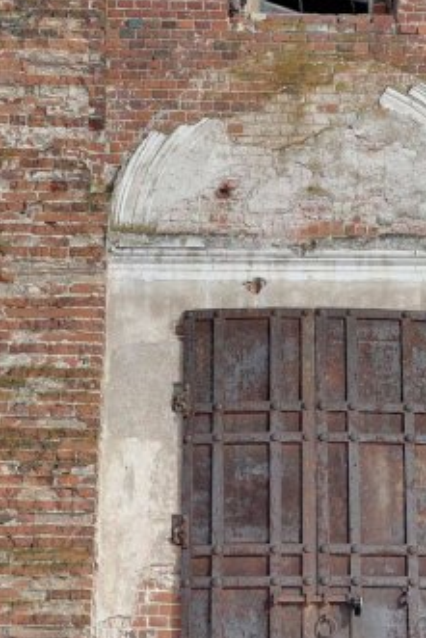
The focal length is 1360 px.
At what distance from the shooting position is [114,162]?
7213 mm

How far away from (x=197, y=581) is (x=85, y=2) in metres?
3.03

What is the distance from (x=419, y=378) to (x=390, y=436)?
0.34m

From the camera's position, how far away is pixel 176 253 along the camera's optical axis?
703 centimetres

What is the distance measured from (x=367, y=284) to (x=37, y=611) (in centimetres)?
232

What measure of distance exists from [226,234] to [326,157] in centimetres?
67

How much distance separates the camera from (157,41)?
737cm

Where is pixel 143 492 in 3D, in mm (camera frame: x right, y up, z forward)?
(-342, -856, 6724)

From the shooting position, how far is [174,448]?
6.78 metres

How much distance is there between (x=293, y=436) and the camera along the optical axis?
670cm

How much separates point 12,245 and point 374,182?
1.89 m

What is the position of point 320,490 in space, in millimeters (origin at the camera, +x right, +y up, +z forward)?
(528, -840, 6626)

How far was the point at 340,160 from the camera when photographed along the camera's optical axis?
7149mm

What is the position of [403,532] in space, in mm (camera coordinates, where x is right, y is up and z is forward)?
(931, -1045, 6581)

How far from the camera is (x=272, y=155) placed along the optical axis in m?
7.17

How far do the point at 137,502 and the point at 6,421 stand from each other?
2.47ft

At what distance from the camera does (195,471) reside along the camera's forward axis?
22.0 feet

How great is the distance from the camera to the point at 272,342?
22.5ft
